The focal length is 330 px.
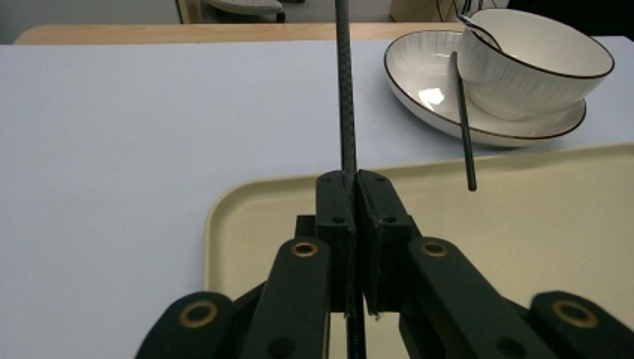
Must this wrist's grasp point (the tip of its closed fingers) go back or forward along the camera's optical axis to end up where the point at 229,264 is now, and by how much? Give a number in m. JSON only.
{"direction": "forward", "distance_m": 0.072}

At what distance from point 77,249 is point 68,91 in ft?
0.558

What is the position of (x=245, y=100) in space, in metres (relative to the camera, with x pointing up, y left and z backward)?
(0.071, 0.065, -0.294)

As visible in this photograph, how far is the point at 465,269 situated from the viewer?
0.208 feet

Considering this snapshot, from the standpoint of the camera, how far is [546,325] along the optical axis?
54mm

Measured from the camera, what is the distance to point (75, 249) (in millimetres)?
186

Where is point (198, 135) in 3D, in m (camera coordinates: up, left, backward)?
(0.035, 0.095, -0.259)

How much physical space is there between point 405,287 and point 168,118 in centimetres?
25.2

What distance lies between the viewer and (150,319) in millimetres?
164

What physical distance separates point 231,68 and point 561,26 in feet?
1.022

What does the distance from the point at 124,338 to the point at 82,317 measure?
26 mm

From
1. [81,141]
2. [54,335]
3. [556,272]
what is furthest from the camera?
[81,141]

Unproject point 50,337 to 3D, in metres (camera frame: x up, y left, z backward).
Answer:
(-0.076, 0.129, -0.155)

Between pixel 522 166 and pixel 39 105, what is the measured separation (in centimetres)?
39.7

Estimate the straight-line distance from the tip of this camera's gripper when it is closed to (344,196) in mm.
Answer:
26

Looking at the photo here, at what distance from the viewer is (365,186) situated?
0.094 m

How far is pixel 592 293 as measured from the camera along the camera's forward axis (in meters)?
0.192

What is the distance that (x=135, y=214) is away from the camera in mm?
205

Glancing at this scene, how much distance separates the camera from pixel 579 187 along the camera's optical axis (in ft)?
0.819

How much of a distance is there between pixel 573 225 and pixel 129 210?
300mm

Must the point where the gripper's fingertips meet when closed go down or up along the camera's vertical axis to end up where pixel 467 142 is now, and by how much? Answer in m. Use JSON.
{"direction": "up", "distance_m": 0.033}

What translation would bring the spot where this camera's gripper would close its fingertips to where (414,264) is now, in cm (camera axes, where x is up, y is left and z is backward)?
(-1.0, -1.1, 4.6)

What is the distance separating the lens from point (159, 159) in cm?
23.8

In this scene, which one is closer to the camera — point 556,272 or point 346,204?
point 346,204

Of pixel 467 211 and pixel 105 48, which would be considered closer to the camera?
pixel 467 211

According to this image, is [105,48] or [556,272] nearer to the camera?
[556,272]

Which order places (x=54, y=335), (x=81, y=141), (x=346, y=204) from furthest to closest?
(x=81, y=141) > (x=54, y=335) > (x=346, y=204)
